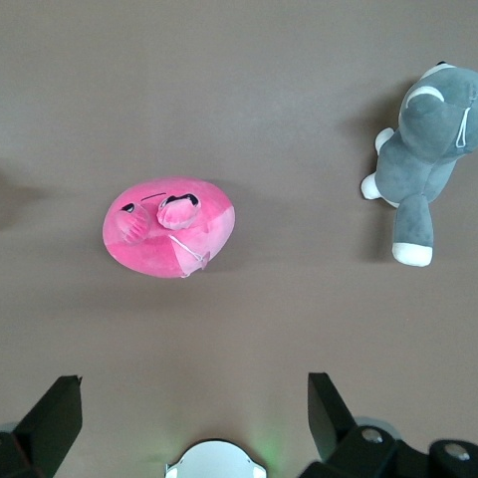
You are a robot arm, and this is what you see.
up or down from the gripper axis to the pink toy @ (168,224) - Up
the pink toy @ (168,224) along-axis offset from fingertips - 294 mm
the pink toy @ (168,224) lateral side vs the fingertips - Left
